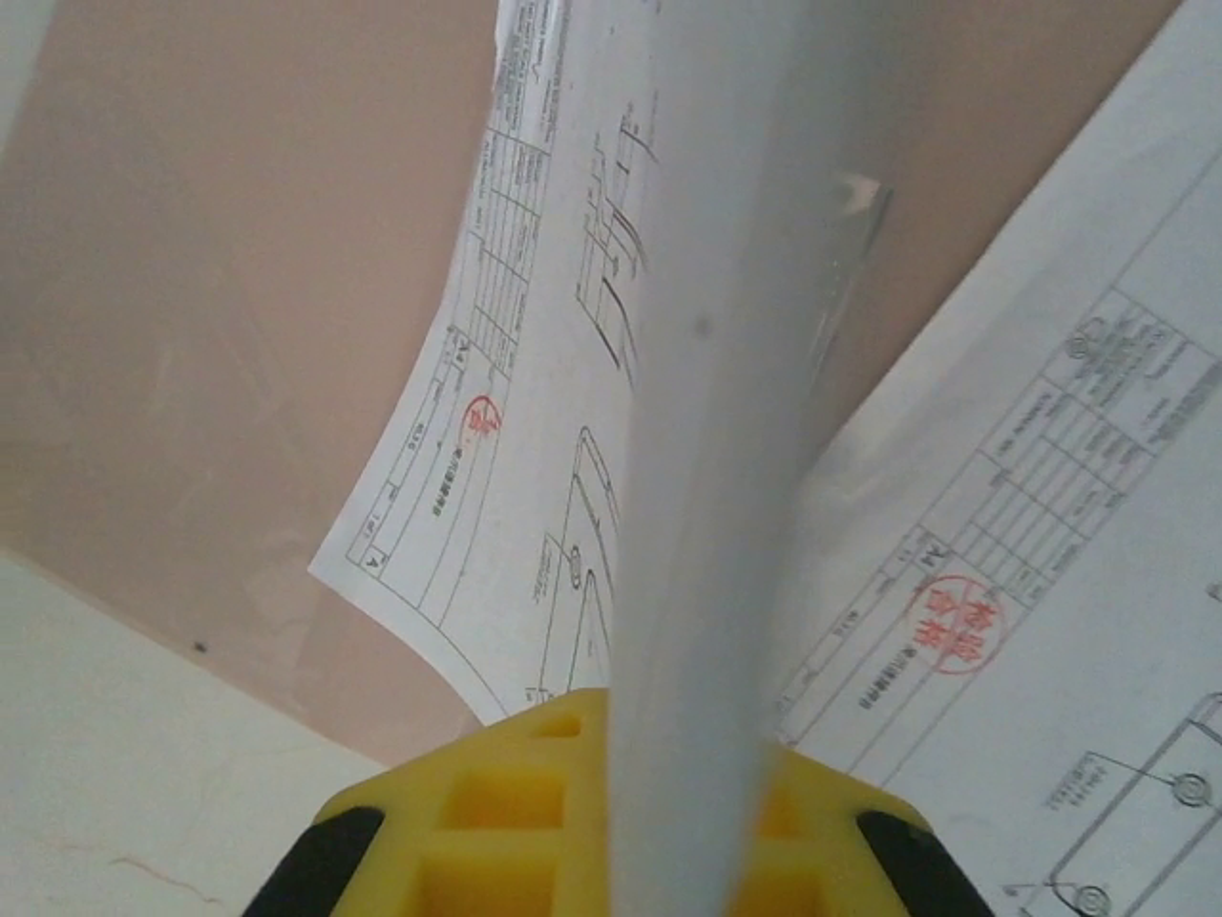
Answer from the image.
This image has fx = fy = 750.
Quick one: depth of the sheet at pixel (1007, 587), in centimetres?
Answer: 18.8 cm or so.
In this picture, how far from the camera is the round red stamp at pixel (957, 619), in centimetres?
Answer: 19.0 cm.
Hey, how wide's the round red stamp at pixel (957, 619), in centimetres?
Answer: It measures about 2.4 cm.
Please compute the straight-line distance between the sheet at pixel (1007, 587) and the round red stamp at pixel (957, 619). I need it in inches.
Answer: Approximately 0.6 in.
